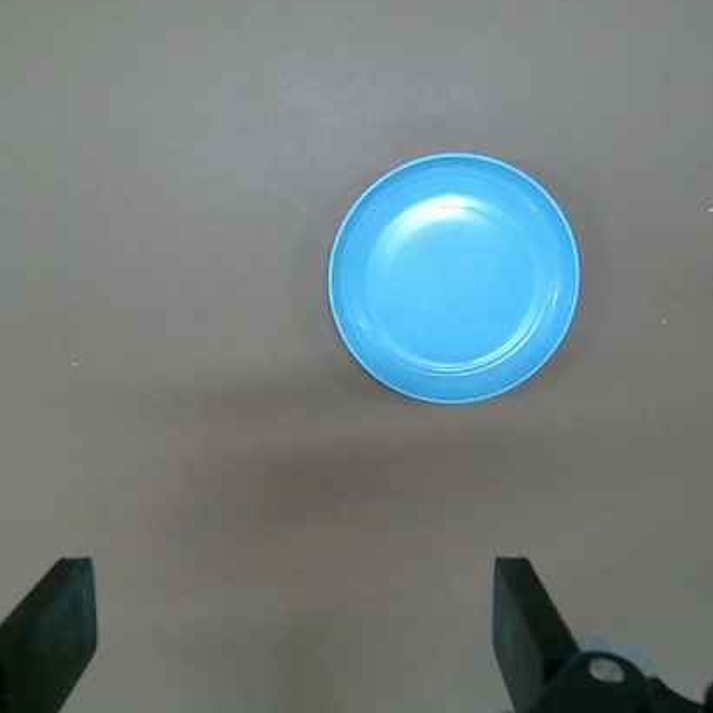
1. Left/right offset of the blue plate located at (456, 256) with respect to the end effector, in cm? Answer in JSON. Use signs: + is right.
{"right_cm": 10.5}
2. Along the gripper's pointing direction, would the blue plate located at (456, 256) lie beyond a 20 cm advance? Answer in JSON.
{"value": true}
